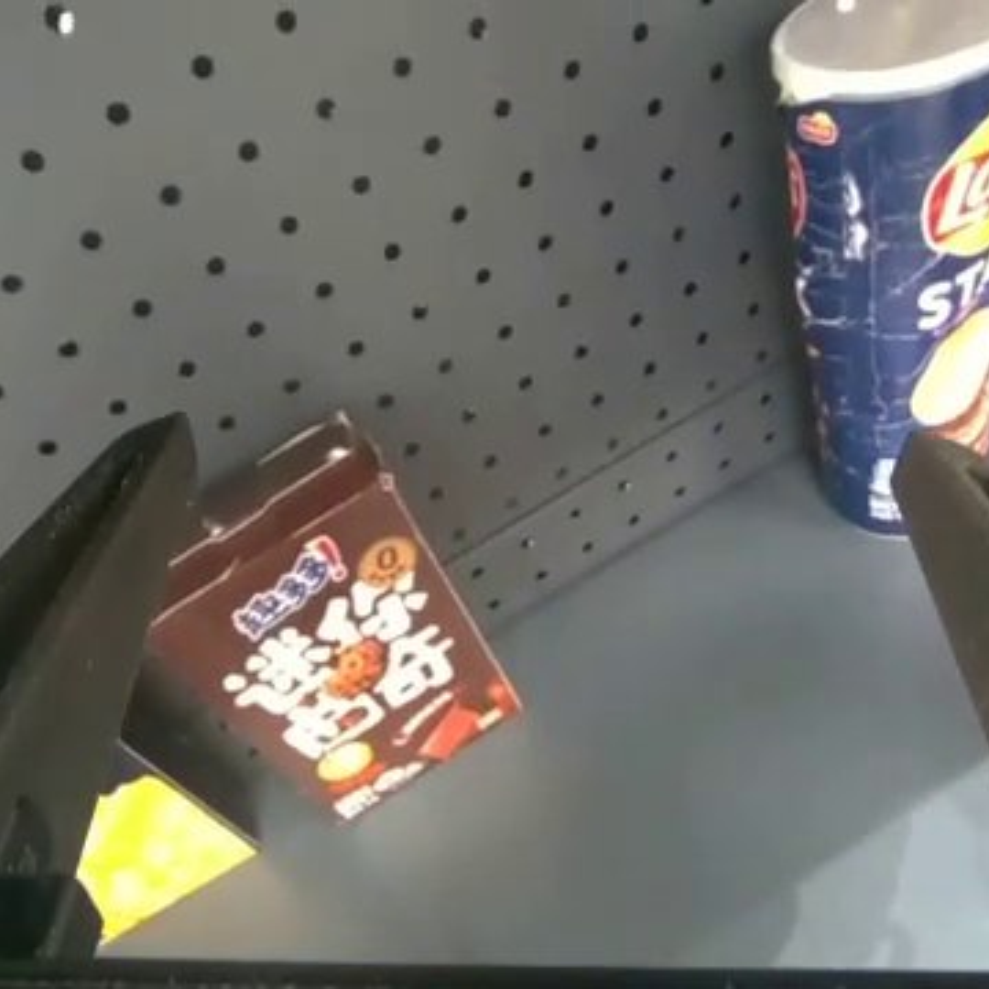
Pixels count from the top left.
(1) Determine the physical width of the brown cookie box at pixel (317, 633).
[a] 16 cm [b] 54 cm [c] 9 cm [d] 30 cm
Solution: [c] 9 cm
